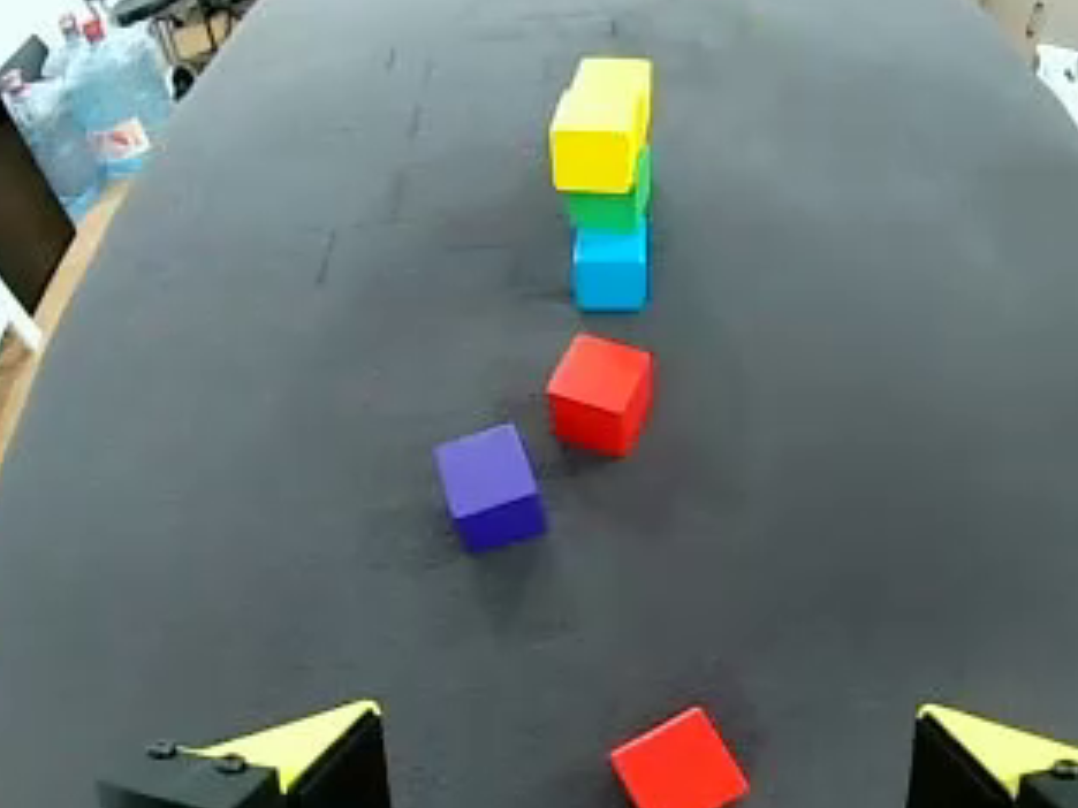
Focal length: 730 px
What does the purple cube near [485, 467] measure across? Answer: 2.9 centimetres
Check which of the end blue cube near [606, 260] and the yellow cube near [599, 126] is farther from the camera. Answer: The end blue cube
